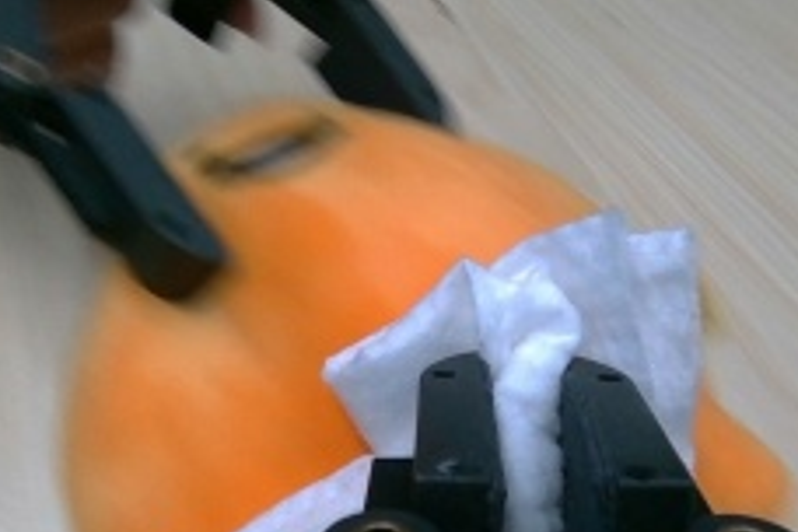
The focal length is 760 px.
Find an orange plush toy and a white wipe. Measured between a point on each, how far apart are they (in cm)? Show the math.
Orange plush toy: pixel (348, 197), depth ≈ 12.1 cm
White wipe: pixel (586, 295), depth ≈ 11.7 cm
Offset across the image ≈ 4.0 cm
Depth offset = 12.1 − 11.7 = 0.4 cm
Total distance = √(offset across the image² + depth offset²) = √(4.0² + 0.4²) = 4.0 cm
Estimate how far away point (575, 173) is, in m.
0.297
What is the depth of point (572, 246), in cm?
11.7
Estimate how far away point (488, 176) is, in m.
0.131
